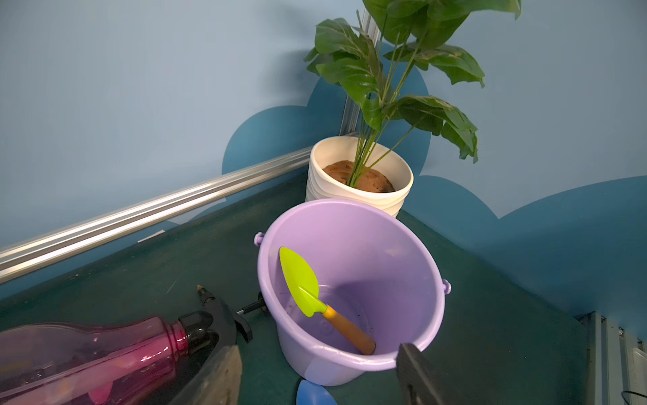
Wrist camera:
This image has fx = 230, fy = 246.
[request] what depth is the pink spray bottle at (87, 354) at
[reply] Roughly 21.8 centimetres
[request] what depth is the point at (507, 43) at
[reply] Roughly 42.5 centimetres
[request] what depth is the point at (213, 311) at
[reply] Roughly 32.4 centimetres
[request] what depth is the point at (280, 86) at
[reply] Roughly 47.7 centimetres
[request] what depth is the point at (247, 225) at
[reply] Roughly 49.7 centimetres
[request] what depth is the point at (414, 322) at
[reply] Roughly 25.5 centimetres
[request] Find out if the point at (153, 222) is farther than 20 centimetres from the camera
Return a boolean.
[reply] True
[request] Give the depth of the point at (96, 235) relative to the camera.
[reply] Roughly 35.1 centimetres
